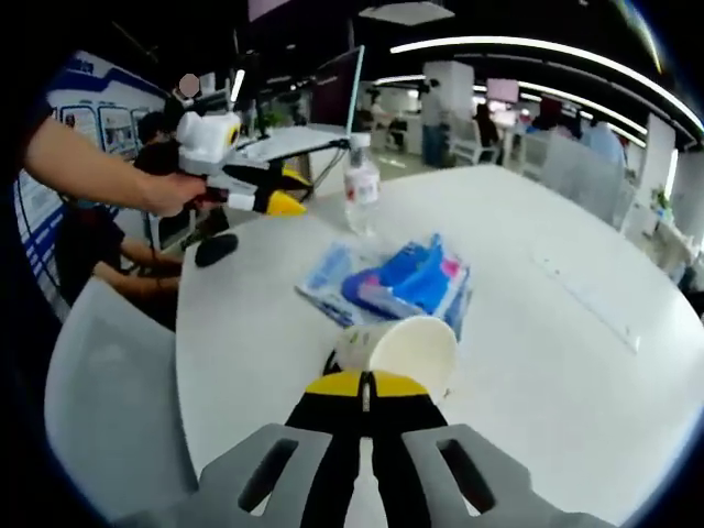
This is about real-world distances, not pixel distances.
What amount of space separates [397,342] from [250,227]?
46.1 cm

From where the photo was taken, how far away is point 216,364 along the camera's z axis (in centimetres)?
22.3

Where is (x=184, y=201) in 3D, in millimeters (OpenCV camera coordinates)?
(-224, -82, 221)

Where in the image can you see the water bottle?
[360,187]

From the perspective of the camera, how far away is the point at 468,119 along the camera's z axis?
7.346 feet

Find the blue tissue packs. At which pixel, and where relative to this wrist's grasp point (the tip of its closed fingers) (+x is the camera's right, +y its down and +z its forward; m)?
(402,281), offset (0.032, -0.040, 0.127)

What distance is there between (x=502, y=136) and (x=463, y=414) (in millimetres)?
3598

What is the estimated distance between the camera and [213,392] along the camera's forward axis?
195mm

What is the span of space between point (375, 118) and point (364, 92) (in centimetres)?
70.3

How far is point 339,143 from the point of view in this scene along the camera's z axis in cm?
48.7

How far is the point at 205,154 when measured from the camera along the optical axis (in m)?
0.194

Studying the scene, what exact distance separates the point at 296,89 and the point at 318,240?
17.187 feet

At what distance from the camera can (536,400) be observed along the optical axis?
0.167 meters

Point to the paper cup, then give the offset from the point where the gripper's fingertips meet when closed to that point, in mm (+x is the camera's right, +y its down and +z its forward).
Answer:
(398,350), offset (10, -6, 2)

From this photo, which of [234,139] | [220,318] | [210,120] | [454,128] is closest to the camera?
[210,120]

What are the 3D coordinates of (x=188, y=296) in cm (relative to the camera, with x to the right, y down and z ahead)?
(-29.4, 5.0, 31.2)

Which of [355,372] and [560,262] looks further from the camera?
[560,262]

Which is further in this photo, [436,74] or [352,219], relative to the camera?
[436,74]

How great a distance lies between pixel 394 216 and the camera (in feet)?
1.549

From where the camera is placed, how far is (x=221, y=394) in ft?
0.639
